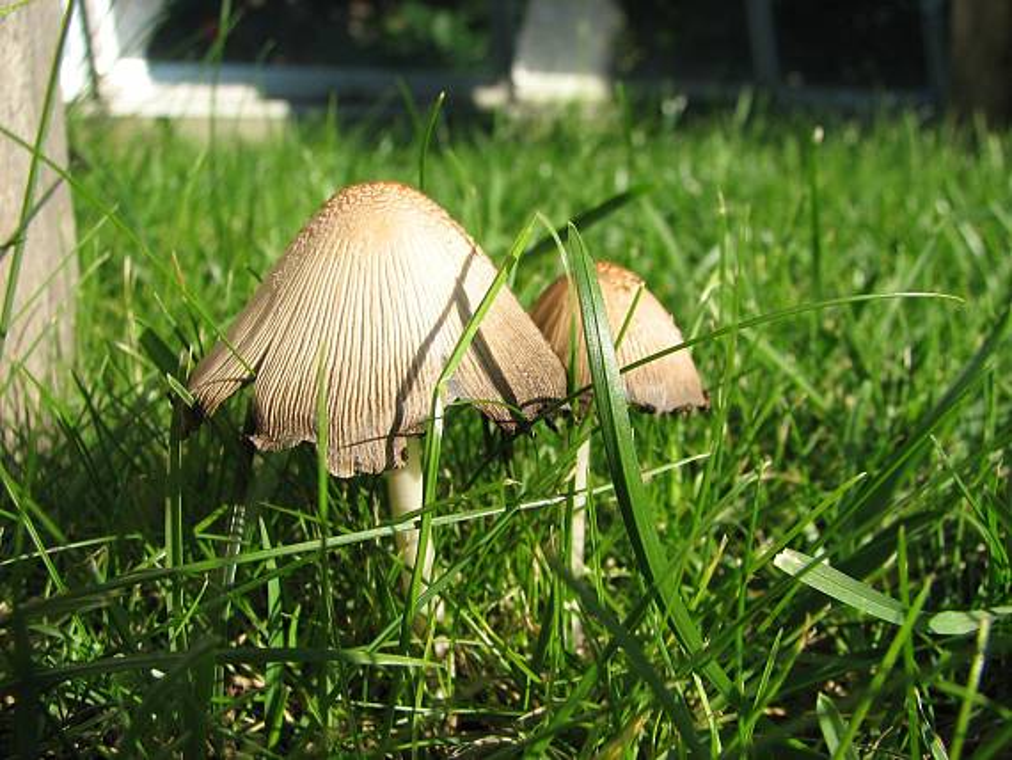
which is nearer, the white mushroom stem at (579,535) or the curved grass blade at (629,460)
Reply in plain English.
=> The curved grass blade is closer.
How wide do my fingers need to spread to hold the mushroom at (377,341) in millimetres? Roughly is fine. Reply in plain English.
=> It's about 50 mm across.
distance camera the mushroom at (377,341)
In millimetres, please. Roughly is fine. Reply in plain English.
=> 188 mm from the camera.
